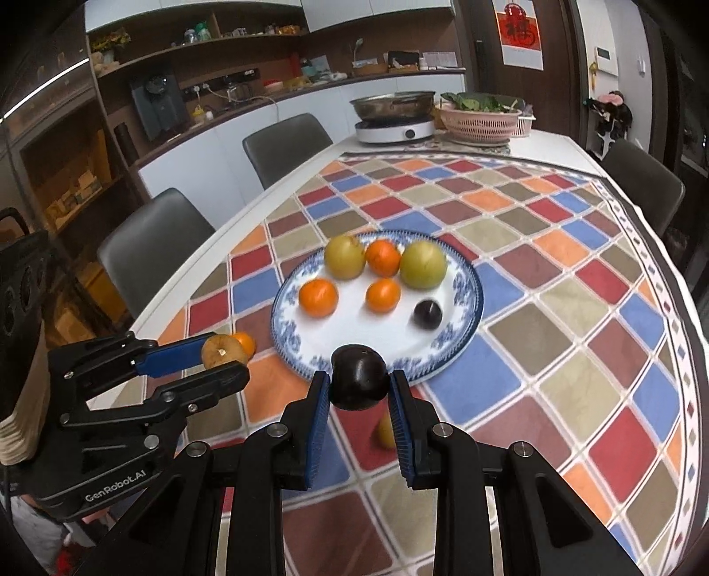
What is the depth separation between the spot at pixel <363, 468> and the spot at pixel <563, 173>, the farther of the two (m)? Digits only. 0.267
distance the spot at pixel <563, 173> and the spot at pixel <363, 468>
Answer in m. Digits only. 0.683
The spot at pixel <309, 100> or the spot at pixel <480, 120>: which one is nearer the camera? spot at pixel <480, 120>
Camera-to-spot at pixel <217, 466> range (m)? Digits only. 0.063
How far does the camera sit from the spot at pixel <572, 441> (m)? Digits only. 0.142
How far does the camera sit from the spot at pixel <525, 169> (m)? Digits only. 0.463
